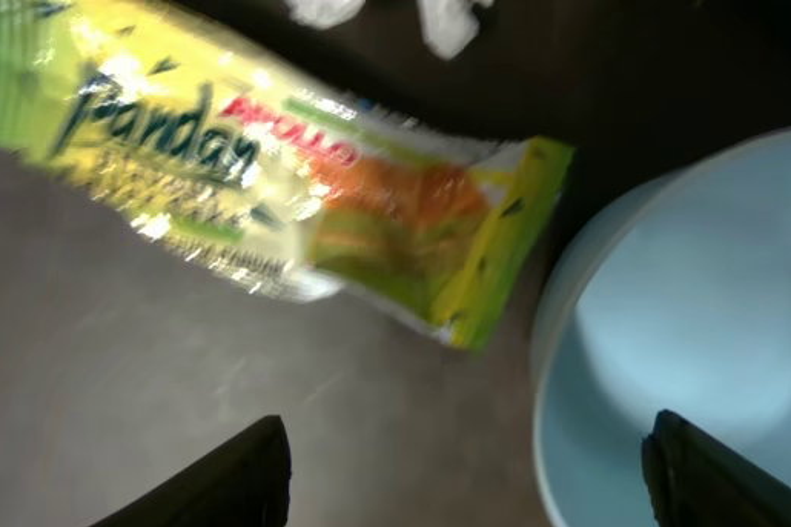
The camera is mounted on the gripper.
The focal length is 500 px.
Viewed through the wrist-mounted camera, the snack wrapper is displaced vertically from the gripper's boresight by 3.8 centimeters up.
